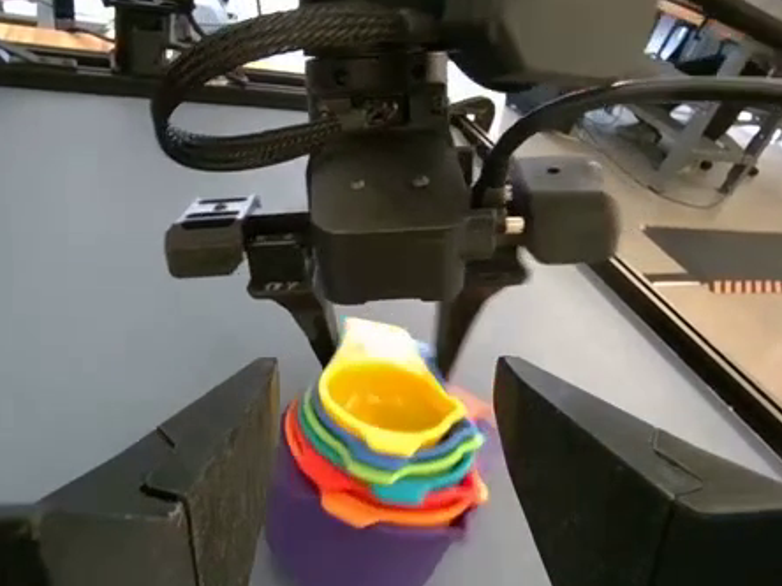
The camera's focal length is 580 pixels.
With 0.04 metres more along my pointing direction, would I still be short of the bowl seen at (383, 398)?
Yes.
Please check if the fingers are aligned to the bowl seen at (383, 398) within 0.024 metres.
No.
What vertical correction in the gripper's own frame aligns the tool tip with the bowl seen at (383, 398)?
Down: 0.058 metres.
